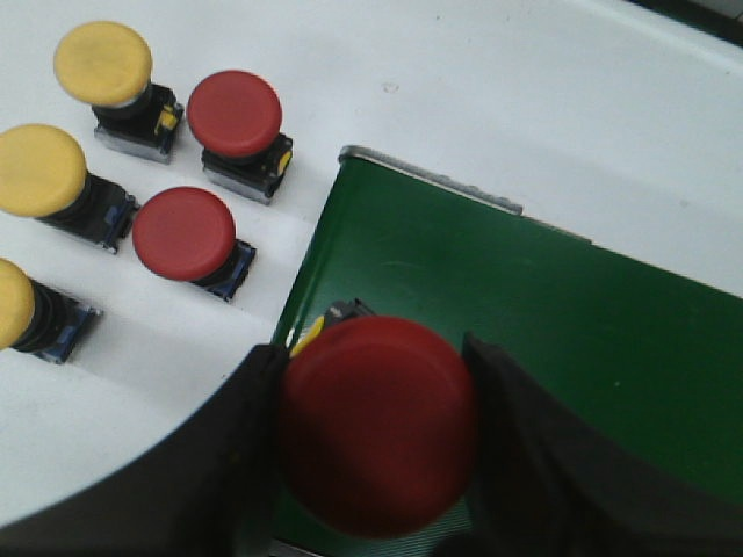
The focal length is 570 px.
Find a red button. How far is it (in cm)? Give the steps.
Position in the image: (233, 105)
Opposite edges: (187, 114), (281, 114)
Size in pixels = 281 − 187 = 94 px
True size ≈ 3.7 cm
Distance from the camera = focal length × true size / size in pixels = 570 × 3.7 / 94 = 22.4 cm
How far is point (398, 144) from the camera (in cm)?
31.7
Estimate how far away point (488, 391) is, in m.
0.107
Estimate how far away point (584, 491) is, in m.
0.069
